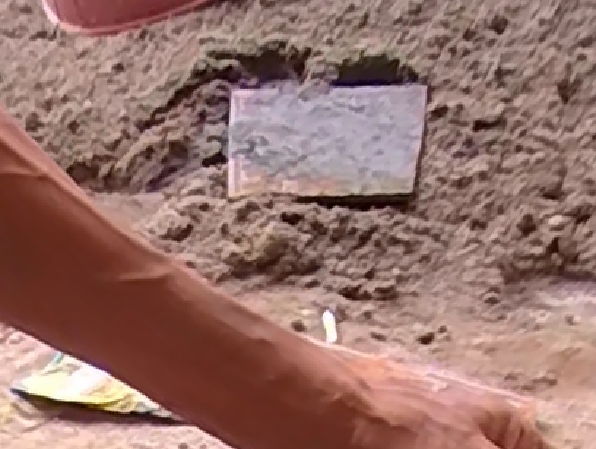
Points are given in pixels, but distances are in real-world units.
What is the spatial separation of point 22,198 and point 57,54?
2.497 feet

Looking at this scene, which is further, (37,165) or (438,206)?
(438,206)

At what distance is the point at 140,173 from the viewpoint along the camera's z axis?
94.9cm

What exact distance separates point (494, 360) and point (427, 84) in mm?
364

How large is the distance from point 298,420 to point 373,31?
28.93 inches

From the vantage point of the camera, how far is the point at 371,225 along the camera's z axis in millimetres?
852

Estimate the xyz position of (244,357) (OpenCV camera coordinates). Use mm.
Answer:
(-23, 58, 409)

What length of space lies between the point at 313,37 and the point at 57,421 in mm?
580

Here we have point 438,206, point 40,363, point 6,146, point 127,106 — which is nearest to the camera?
point 6,146

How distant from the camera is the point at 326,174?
895mm

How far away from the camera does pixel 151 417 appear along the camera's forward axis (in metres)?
0.629

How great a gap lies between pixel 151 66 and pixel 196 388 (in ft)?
2.197

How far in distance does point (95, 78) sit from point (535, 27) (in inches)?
19.26

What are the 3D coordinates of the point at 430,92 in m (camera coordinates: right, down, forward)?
(0.138, -0.137, 1.001)

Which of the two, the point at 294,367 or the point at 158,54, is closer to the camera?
the point at 294,367

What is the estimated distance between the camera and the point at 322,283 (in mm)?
823

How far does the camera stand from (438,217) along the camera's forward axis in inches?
34.81

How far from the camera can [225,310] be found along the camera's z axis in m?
0.416

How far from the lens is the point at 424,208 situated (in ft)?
2.902

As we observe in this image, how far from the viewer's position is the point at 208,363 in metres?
0.413

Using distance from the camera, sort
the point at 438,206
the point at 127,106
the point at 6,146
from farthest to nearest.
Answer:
the point at 127,106, the point at 438,206, the point at 6,146

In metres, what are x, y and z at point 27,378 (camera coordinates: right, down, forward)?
(-0.197, 0.111, 0.676)

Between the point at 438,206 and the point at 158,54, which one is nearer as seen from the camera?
the point at 438,206
